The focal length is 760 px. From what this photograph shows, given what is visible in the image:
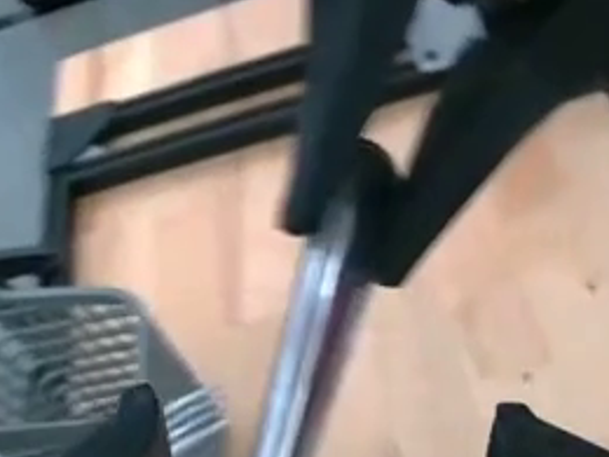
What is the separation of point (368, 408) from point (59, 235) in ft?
0.863

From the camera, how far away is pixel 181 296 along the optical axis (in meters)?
0.511

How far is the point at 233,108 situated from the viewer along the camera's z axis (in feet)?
1.979

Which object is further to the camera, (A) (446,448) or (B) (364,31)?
(A) (446,448)

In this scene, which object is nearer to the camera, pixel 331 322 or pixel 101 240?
pixel 331 322

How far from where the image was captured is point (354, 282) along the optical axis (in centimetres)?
16.5

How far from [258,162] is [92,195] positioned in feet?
0.447

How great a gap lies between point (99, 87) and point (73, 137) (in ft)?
0.243

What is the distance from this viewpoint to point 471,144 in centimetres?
17.2

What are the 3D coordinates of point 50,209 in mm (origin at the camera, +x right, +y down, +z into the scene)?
(-192, -14, 568)

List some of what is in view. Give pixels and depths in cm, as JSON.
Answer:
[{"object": "knife", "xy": [303, 376], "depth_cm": 15.3}]

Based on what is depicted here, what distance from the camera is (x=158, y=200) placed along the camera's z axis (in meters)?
0.571

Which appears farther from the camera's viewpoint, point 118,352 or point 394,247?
point 118,352

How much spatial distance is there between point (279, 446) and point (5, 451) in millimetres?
231

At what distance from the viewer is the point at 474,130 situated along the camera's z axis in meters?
0.171

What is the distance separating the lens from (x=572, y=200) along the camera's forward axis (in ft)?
1.562

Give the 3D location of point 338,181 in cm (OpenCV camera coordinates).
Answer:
(0.7, -1.0, 16.7)

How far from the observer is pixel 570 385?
1.334 feet
